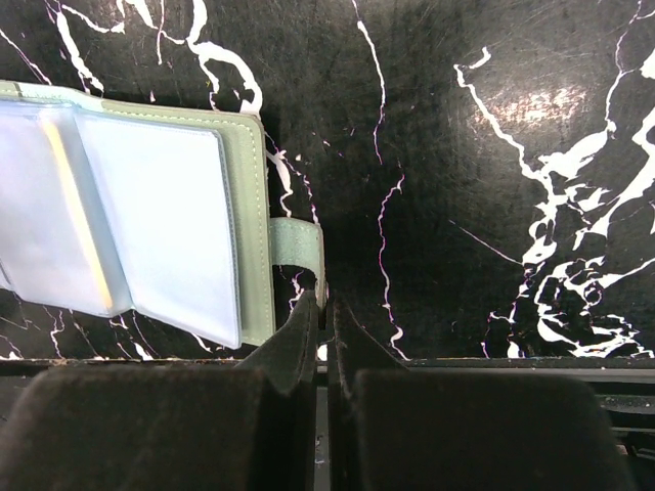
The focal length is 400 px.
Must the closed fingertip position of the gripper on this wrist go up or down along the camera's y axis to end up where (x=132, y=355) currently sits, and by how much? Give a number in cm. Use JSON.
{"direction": "down", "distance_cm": 4.0}

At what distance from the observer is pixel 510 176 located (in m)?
0.13

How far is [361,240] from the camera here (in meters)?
0.16

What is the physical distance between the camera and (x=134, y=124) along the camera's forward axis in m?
0.14

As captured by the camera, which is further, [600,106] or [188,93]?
[188,93]

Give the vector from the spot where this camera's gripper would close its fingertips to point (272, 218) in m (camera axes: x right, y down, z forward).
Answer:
(-0.020, -0.032, 0.009)

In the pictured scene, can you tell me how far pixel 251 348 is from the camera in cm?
20.1

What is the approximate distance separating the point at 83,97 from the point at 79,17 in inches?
1.01

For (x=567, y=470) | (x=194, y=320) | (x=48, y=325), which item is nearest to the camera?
(x=567, y=470)

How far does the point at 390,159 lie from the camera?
0.452 feet

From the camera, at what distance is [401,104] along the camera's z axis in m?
0.13

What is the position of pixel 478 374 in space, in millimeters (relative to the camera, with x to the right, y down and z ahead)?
(13, 11, 34)

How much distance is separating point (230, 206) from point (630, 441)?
19.6 centimetres

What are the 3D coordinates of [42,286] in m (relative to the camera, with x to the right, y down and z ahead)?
(-0.137, 0.018, 0.191)

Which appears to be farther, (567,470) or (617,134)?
(617,134)

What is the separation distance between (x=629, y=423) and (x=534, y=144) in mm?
139

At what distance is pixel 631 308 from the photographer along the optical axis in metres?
0.15

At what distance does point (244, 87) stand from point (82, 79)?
0.06m

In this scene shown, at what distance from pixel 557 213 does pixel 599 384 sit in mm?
92

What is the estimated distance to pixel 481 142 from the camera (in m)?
0.13

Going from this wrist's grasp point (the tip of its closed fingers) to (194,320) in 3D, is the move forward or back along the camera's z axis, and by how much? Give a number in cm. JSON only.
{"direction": "forward", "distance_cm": 2.7}

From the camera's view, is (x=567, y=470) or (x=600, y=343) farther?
(x=600, y=343)

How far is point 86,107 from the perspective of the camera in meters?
0.14

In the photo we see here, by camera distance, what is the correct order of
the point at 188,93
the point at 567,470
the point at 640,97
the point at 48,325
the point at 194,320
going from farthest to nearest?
1. the point at 48,325
2. the point at 194,320
3. the point at 188,93
4. the point at 640,97
5. the point at 567,470

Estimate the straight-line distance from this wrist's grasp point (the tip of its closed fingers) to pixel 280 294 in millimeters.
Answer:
35

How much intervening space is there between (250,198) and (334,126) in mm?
38

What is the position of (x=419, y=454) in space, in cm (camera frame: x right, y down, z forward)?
(0.7, 1.5, 2.9)
